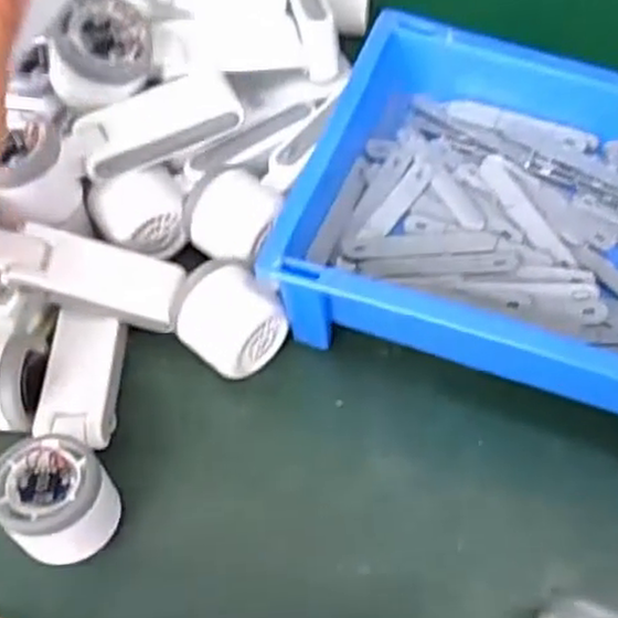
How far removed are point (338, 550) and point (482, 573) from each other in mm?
86

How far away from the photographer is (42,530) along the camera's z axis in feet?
1.28

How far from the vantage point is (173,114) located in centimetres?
50.3

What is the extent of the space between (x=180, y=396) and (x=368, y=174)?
191mm

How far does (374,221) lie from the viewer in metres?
0.50

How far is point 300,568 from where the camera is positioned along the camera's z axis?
1.402 feet

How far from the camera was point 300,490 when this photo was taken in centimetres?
45.0

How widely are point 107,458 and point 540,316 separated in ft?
0.89

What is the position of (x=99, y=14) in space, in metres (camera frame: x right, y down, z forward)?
(-0.124, -0.174, 0.501)

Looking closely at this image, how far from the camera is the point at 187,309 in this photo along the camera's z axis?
461 mm

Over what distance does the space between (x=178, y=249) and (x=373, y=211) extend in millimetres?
133

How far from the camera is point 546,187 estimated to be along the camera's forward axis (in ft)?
1.63

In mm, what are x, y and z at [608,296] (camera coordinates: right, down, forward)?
(186, -6, 458)

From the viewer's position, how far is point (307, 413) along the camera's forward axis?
47.1 cm

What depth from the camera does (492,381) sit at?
1.532 feet

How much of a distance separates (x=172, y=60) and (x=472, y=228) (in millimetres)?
224

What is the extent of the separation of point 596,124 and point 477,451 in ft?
0.78

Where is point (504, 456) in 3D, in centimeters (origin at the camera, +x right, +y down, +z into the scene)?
(12.0, 9.0, 44.2)
